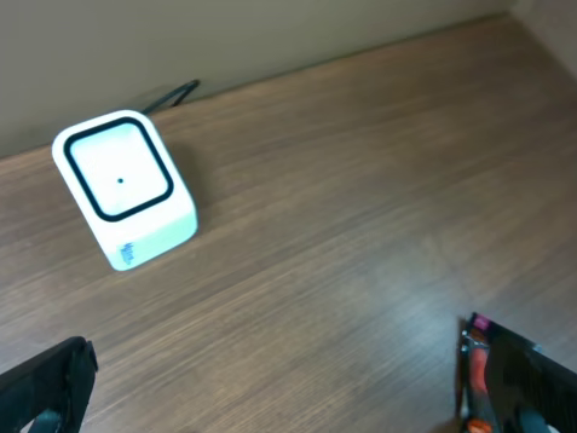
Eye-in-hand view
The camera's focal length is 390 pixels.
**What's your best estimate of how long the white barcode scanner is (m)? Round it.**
Roughly 0.14 m.

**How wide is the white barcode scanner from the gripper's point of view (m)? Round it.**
Roughly 0.09 m.

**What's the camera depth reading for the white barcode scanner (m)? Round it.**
Roughly 0.35 m.

